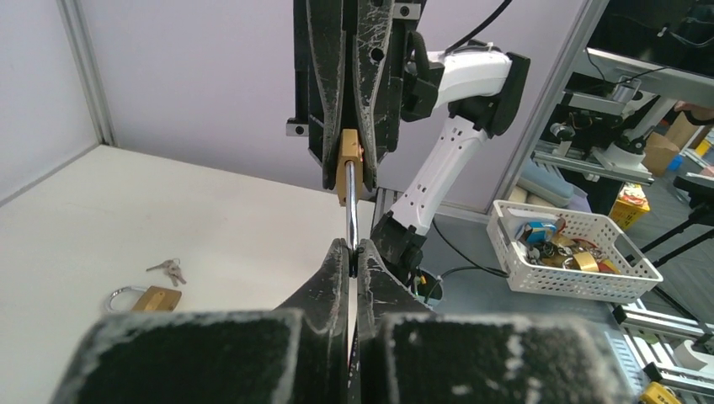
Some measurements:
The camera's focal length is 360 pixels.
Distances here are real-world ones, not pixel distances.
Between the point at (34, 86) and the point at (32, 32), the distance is 4 in.
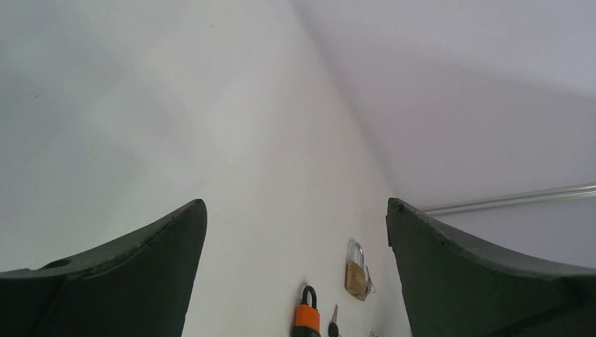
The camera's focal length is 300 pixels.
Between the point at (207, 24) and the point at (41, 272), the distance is 14 in.
